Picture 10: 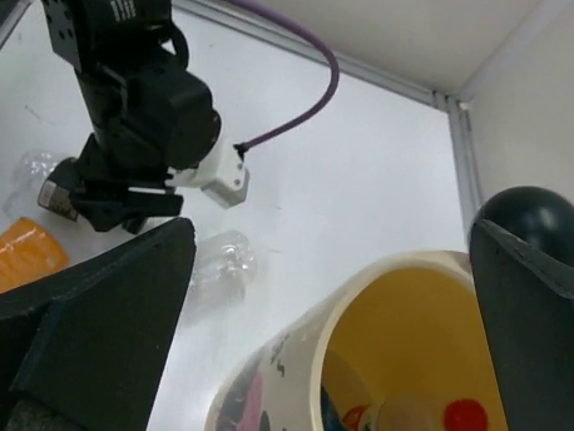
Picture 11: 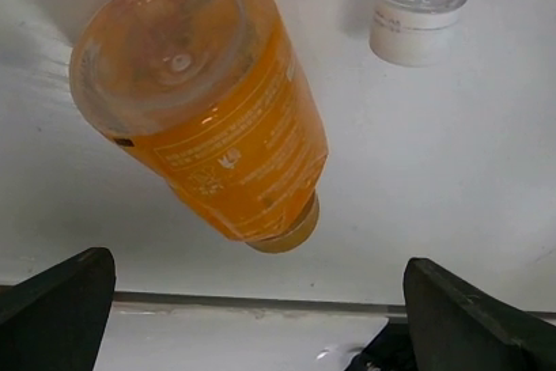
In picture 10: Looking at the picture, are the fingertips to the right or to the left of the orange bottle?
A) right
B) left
A)
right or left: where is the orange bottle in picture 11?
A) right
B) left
B)
